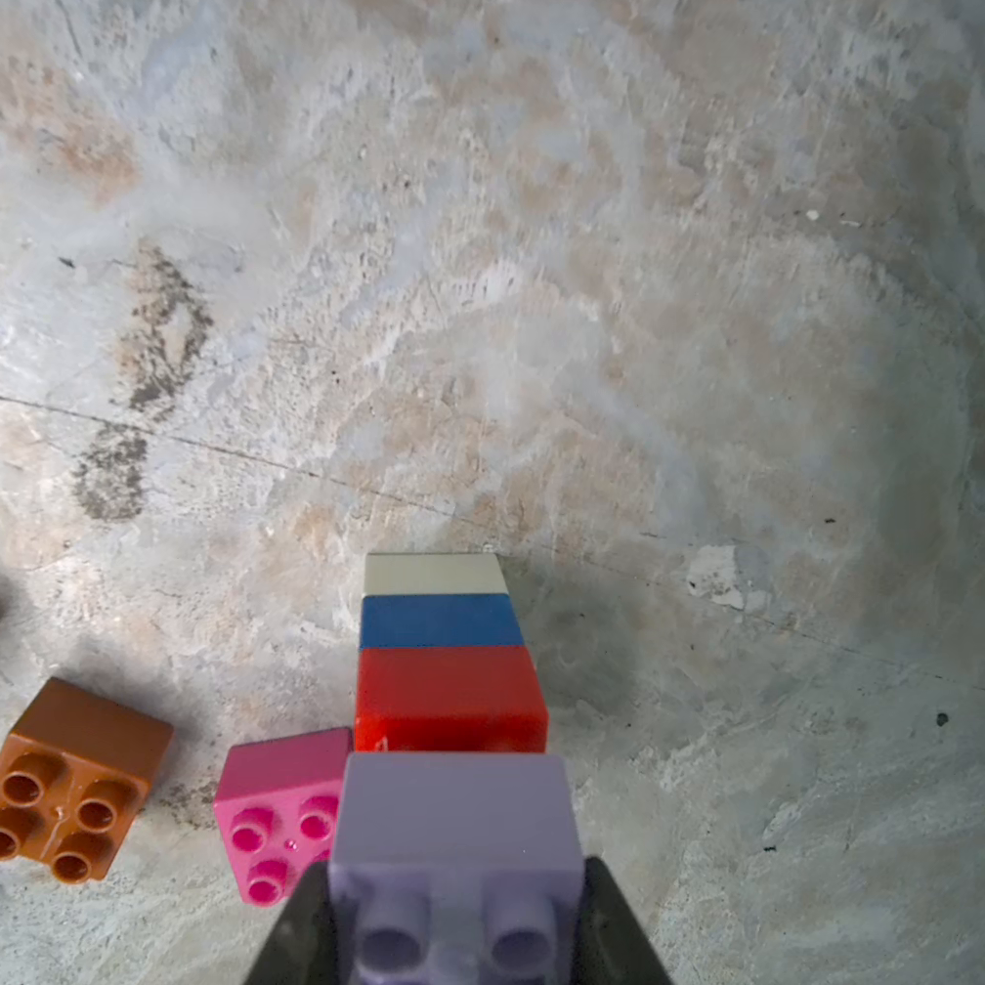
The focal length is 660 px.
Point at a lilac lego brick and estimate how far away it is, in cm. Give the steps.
Pixel: (455, 870)
Endpoints: (335, 909), (576, 909)
Size in the image = 576 − 335 = 241 px
True size ≈ 3.0 cm
Distance = focal length × true size / size in the image = 660 × 3.0 / 241 = 8.2 cm
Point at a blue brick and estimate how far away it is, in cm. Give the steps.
Pixel: (403, 620)
Endpoints: (361, 622), (516, 619)
Size in the image = √((516 − 361)² + (622 − 619)²) = 155 px
True size ≈ 3.1 cm
Distance = focal length × true size / size in the image = 660 × 3.1 / 155 = 13.2 cm
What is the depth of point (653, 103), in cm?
12.7
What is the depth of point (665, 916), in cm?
20.8
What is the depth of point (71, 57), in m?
0.116
